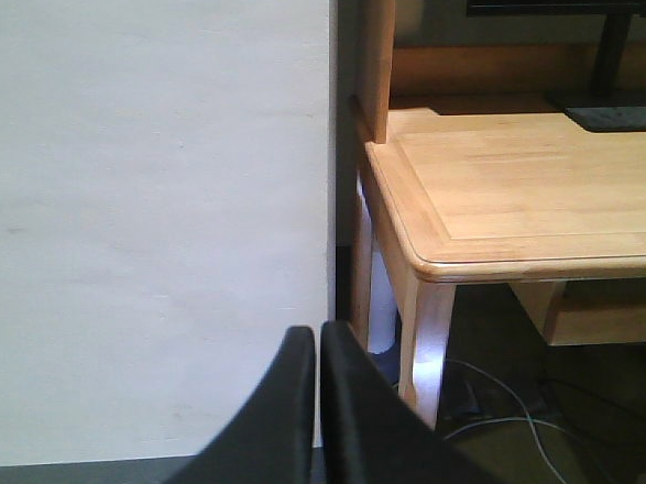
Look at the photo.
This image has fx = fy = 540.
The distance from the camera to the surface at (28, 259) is 800 millimeters.
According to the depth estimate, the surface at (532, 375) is 1384 millimeters from the camera.
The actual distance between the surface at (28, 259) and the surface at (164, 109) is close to 317 millimeters.
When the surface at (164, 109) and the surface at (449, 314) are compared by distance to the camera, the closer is the surface at (449, 314).
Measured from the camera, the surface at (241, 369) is 938 millimeters away.
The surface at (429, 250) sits 520 millimeters from the camera.
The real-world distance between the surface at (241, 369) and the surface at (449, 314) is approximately 494 millimeters.
